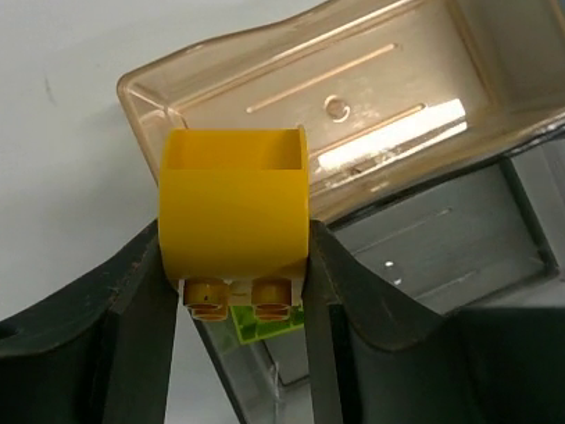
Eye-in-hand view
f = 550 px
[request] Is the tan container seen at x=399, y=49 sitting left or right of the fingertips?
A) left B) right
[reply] B
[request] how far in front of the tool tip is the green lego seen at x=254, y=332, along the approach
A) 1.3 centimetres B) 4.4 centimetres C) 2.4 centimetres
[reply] A
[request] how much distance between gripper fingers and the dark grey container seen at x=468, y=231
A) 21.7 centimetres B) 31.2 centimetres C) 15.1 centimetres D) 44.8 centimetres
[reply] C
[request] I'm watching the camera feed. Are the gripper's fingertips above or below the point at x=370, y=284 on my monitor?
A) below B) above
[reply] B
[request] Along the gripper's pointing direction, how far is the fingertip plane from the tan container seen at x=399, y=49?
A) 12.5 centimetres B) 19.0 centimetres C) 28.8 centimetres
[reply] A
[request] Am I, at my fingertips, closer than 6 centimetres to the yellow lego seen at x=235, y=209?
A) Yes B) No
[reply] A
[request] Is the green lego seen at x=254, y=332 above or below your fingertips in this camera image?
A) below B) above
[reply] A
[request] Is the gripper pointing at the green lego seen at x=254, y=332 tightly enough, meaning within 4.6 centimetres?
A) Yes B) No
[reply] B
